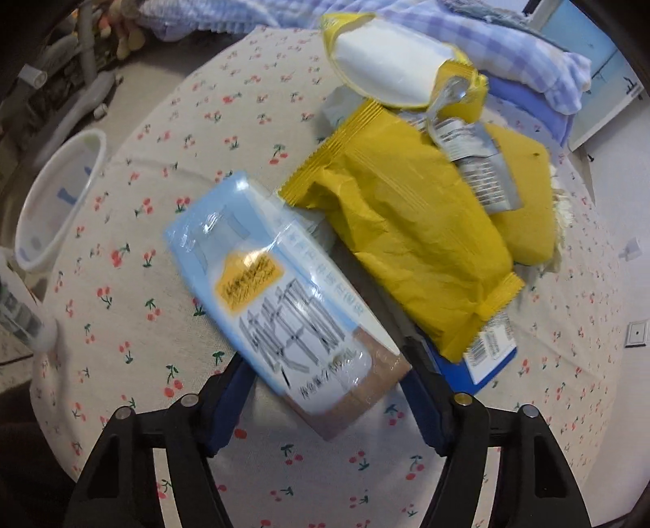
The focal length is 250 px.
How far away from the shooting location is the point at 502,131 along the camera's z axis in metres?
0.109

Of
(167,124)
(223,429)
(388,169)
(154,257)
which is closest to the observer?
(223,429)

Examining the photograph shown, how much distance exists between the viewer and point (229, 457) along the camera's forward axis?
0.107m

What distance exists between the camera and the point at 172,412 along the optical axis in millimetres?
63

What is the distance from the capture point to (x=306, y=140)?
0.514 feet

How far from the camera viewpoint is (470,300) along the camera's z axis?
96 mm

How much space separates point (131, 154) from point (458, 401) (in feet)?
0.908

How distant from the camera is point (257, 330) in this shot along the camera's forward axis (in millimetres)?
93

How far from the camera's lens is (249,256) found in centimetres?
9.6

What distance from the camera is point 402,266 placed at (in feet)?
0.337

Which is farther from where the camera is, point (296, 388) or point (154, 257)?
point (154, 257)

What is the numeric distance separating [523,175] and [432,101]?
69 millimetres

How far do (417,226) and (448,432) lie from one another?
79 mm

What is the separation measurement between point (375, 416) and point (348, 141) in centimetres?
14.2

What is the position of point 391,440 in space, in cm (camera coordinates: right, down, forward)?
(3.7, 8.9, 12.0)

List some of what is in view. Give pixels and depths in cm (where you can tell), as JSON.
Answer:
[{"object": "light blue milk carton", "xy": [280, 300], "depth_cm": 9.4}, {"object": "blue packet", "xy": [483, 358], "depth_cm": 11.1}, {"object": "yellow-rimmed white wrapper", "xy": [386, 65]}, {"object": "bin", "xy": [53, 202]}, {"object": "silver wrapper", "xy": [475, 162], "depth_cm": 9.8}]

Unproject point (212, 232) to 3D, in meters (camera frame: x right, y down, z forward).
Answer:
(-0.049, -0.023, 0.097)

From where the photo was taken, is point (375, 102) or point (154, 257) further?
point (154, 257)
